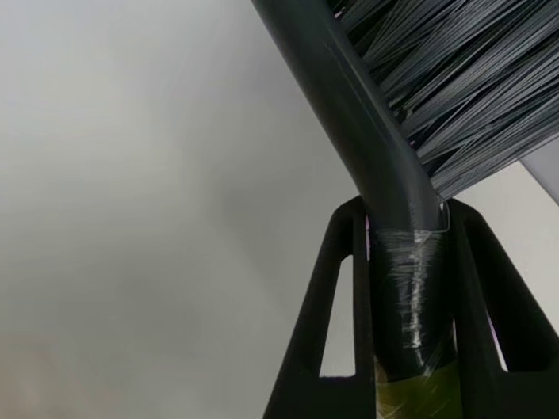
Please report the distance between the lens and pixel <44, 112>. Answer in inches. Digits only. 10.7
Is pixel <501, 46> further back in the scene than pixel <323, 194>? no
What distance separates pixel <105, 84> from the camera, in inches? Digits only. 11.0
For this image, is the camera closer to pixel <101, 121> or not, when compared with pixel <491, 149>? no
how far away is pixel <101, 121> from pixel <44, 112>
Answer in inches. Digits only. 1.0
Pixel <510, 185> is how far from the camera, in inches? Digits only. 11.0
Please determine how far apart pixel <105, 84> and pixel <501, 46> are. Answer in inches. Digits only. 8.7
